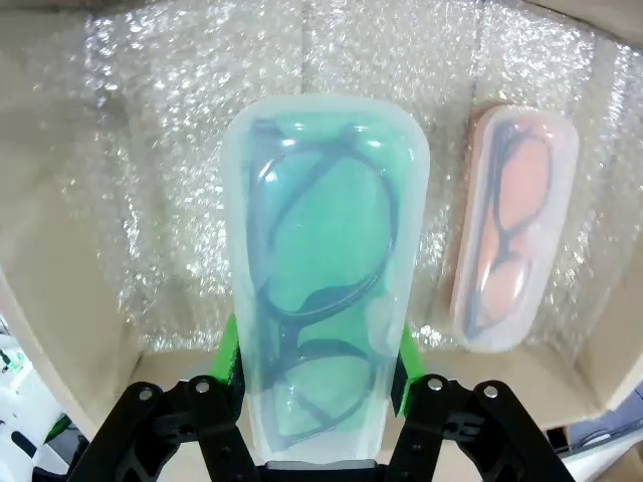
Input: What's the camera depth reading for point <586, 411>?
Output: 7.9 inches.
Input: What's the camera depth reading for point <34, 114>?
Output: 5.1 inches.
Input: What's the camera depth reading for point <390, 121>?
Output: 3.8 inches.
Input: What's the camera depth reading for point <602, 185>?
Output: 7.4 inches.
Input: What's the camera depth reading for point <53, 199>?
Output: 6.1 inches.
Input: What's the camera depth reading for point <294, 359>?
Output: 4.6 inches.
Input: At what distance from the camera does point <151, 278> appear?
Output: 9.2 inches.
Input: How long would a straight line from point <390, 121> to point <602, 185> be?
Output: 7.5 inches.
